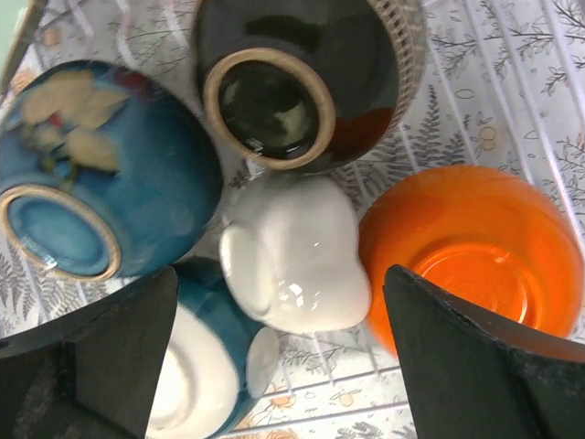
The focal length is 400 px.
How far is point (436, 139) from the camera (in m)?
0.238
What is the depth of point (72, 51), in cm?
31.1
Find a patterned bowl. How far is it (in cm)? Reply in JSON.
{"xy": [108, 173], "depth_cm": 17.3}
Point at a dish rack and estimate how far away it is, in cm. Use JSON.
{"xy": [519, 55], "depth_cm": 22.0}
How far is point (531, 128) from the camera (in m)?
0.222
